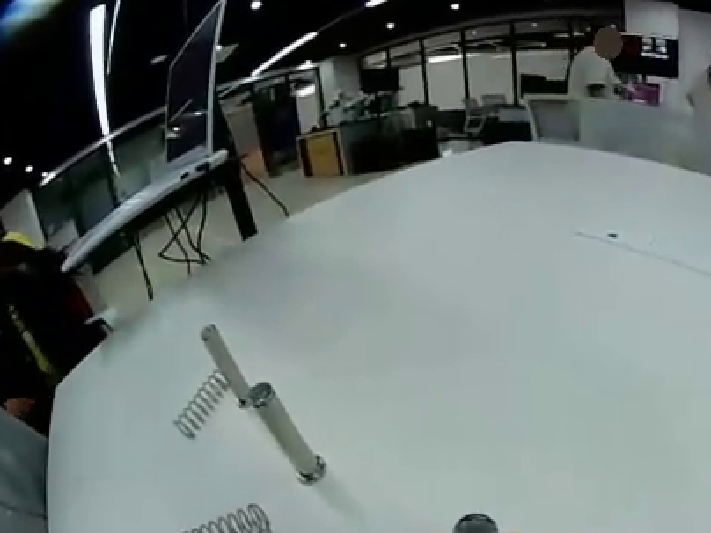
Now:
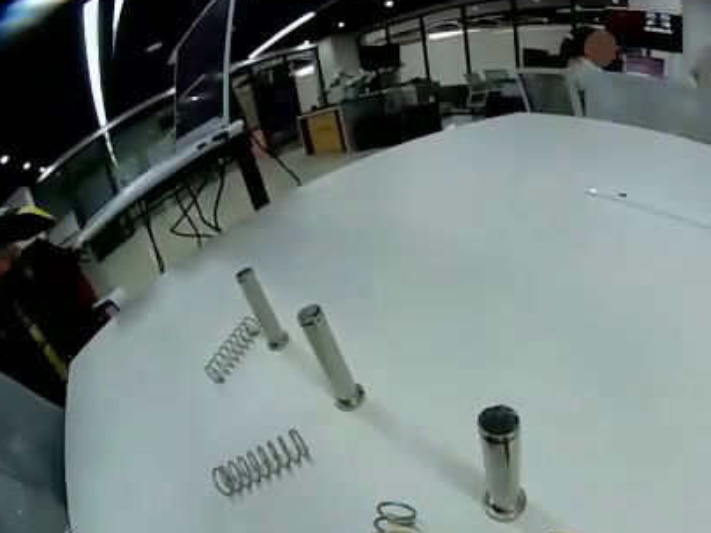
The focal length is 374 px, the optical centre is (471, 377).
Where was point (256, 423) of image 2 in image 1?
[222, 486]
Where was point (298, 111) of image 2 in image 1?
[297, 132]
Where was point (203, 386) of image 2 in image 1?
[174, 438]
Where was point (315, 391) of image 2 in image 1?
[280, 459]
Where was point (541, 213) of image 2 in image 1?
[526, 257]
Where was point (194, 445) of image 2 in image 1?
[164, 502]
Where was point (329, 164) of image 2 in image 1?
[325, 189]
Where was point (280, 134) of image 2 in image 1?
[279, 154]
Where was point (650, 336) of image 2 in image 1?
[634, 404]
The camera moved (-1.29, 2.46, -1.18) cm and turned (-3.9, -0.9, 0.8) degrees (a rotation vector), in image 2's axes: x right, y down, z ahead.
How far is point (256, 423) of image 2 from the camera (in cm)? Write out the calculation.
In image 1: (222, 486)
Lens distortion: too large to triangulate
Depth by eye ≈ 18.5 cm
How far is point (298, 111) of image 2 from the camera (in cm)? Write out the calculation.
In image 1: (297, 132)
Lens distortion: too large to triangulate
Depth by eye ≈ 433.4 cm
